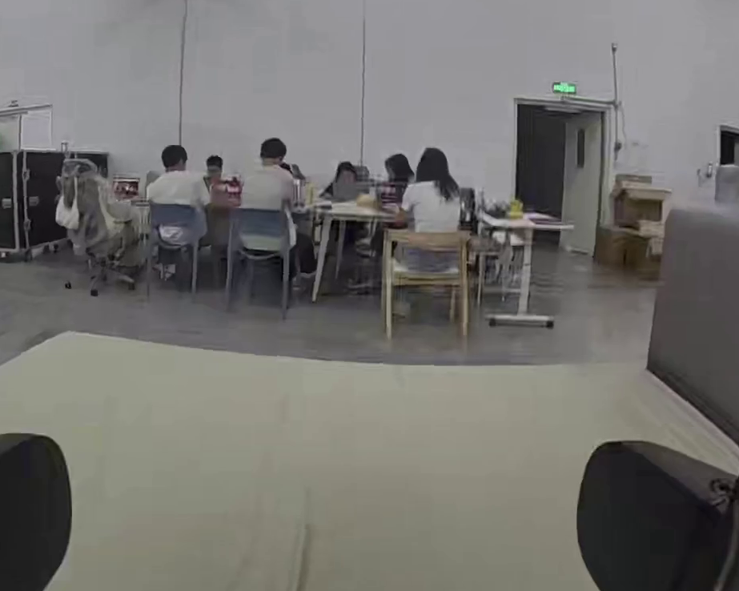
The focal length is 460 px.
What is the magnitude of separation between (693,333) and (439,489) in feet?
2.790

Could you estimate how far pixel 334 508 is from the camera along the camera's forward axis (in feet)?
2.504

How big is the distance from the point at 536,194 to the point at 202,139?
517.3cm

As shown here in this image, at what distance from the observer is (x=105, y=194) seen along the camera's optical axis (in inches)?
129.95

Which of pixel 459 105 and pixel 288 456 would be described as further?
pixel 459 105

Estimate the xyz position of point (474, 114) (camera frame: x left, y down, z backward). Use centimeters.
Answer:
(-144.5, -238.1, -566.7)

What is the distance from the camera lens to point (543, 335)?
3138mm

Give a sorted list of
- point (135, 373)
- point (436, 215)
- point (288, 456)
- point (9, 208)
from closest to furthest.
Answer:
point (288, 456) < point (135, 373) < point (436, 215) < point (9, 208)

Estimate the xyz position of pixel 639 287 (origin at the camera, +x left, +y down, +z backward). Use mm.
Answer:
(-3013, 11, -4567)

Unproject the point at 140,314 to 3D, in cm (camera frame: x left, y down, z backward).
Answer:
(168.3, 18.1, -310.1)

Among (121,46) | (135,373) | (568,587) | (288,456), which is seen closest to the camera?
(568,587)

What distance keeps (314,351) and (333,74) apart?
14.024ft

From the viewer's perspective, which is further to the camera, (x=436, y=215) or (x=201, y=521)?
(x=436, y=215)

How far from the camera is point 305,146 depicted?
575.0cm

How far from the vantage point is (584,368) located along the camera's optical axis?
1.347 meters

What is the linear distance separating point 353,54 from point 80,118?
4.246 m

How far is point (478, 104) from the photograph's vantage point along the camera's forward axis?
18.480ft

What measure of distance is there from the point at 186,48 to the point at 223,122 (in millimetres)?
1258

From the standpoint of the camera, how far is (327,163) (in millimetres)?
5812

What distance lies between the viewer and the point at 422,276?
295.6 cm

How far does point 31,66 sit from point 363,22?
17.788 feet

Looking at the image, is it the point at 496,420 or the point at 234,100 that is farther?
the point at 234,100

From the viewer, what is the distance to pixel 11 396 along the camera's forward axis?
929mm
